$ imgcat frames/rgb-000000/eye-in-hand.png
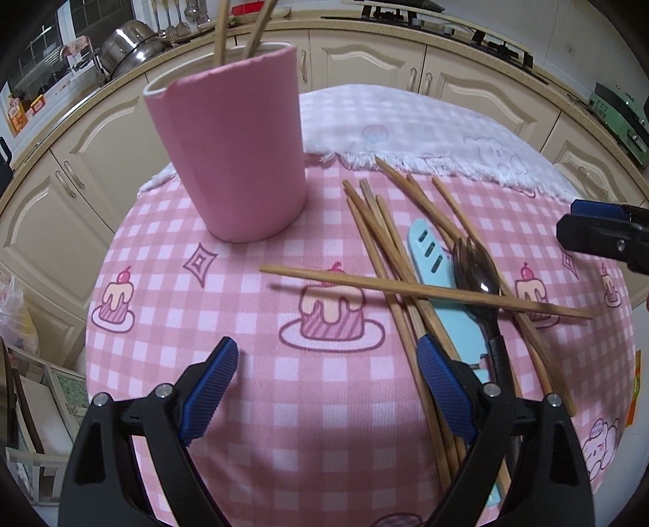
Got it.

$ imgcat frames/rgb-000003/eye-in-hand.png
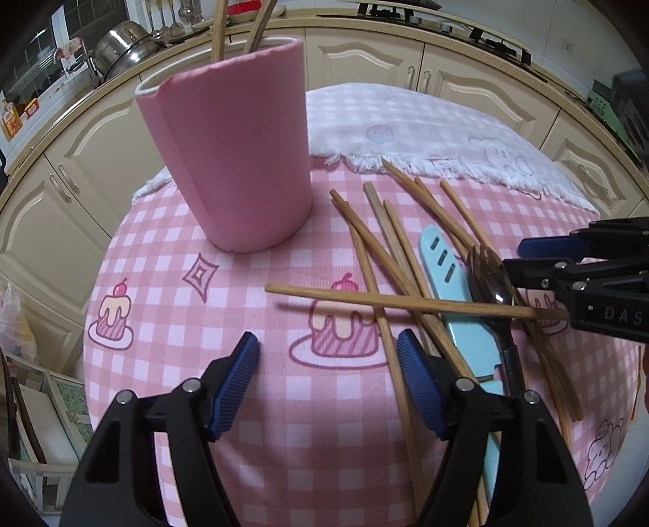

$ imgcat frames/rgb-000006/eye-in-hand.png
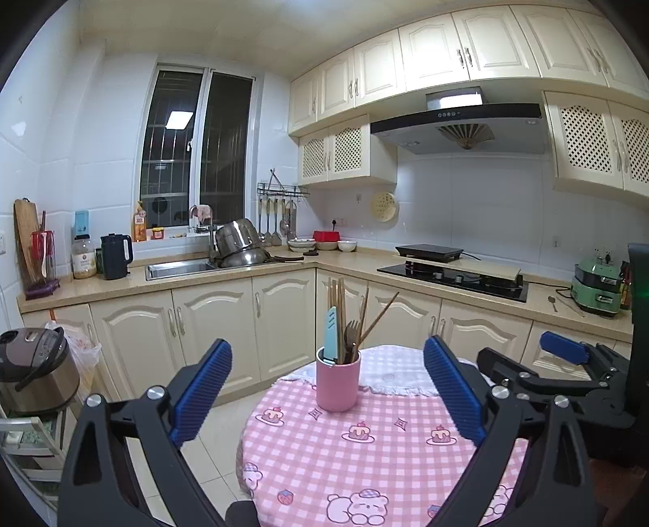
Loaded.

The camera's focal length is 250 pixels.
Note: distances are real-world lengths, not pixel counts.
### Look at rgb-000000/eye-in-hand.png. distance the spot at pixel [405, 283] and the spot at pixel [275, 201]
about 8.5 cm

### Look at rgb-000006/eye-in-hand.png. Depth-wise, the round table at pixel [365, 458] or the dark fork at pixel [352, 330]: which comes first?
the round table

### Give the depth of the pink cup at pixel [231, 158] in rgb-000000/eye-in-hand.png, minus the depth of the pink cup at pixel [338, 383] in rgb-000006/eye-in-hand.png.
-30.2 cm

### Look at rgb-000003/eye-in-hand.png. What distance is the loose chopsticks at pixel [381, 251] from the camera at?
about 14.1 cm

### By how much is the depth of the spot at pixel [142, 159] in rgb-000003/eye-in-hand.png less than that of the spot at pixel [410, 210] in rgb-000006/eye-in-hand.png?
91.1 cm

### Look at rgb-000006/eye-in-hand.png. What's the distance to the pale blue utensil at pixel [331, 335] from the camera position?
about 46.0 cm

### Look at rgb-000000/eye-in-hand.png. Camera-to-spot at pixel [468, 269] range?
about 13.1 cm

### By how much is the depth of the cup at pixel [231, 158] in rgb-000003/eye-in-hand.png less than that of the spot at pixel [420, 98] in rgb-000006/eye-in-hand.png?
96.5 cm

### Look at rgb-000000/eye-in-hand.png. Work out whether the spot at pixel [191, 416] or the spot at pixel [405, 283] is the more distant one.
the spot at pixel [405, 283]

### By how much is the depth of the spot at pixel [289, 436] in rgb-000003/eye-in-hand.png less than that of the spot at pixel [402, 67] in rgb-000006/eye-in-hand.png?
89.9 cm

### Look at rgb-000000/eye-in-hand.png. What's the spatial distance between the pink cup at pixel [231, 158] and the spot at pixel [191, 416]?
about 10.7 cm

